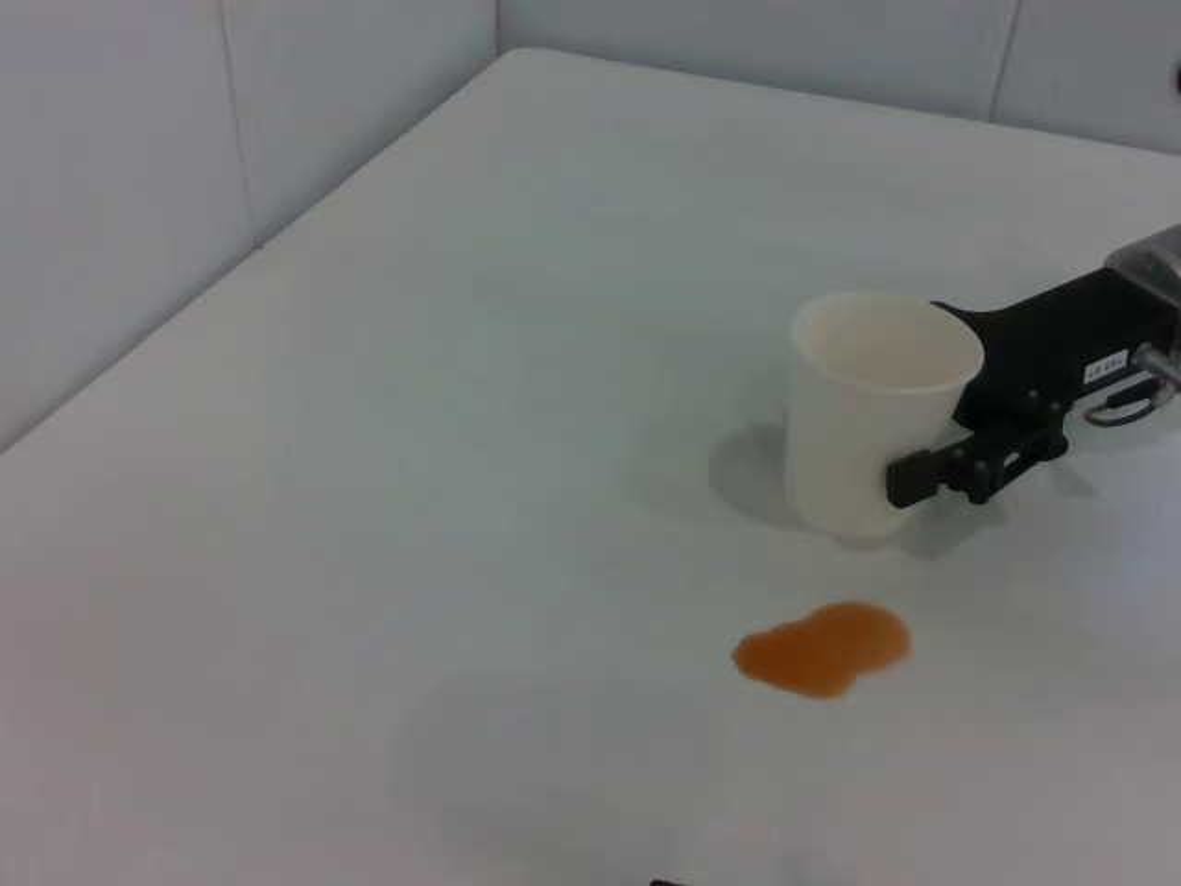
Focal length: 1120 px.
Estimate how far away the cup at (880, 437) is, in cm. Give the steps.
Physical size ≈ 10.1 cm
Edge pixels: (874, 539), (889, 294)
Apparent size = sqrt((889 - 874)^2 + (539 - 294)^2) = 245 px
Distance from the camera = focal length * physical size / apparent size = 1120 * 10.1 / 245 = 46.2 cm
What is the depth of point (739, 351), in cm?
58.0
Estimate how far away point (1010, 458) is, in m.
0.435
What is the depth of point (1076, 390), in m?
0.450
